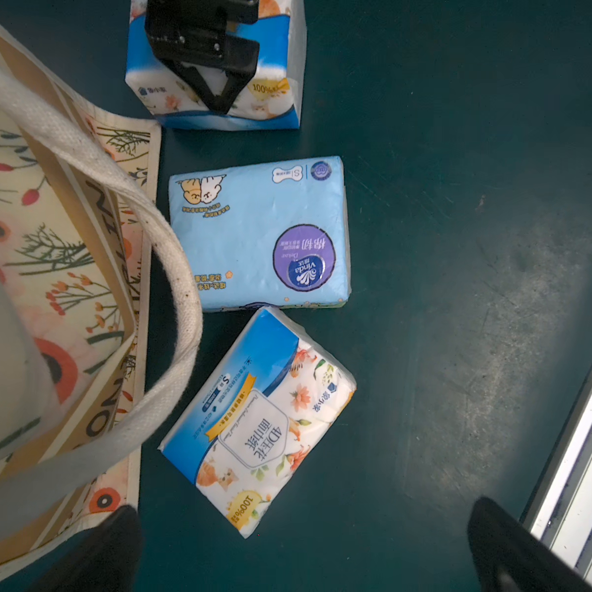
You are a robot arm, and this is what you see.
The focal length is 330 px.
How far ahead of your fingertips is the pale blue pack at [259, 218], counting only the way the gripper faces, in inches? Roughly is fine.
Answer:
Approx. 7 inches.
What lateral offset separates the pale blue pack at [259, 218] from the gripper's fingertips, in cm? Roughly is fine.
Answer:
It comes to 3 centimeters to the left.
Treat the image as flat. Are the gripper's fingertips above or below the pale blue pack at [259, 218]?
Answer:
In the image, the gripper's fingertips are below the pale blue pack at [259, 218].
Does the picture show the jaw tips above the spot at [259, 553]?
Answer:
Yes.
